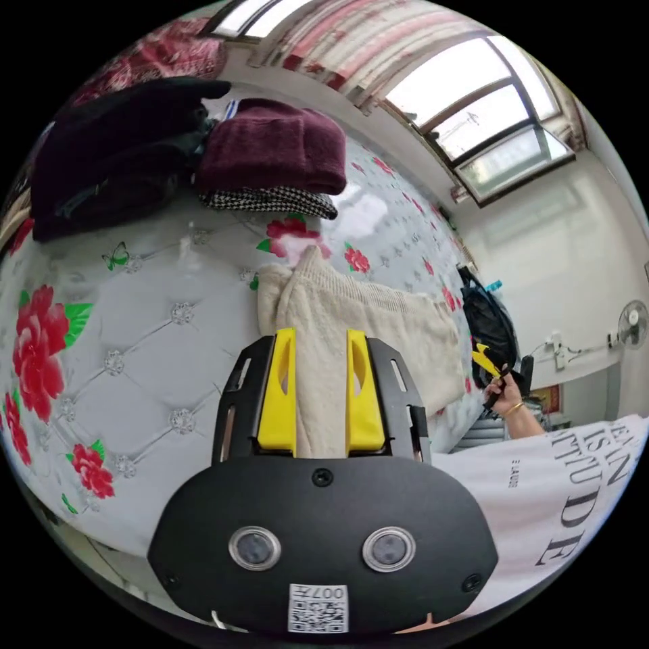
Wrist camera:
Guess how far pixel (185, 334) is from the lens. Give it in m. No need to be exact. 0.20 metres
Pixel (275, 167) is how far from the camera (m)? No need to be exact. 0.20 metres
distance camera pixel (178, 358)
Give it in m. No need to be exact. 0.19 metres
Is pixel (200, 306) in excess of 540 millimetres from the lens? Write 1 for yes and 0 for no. 0
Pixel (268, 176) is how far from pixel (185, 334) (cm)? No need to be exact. 24 centimetres
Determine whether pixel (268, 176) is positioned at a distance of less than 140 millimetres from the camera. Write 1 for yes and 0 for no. 0
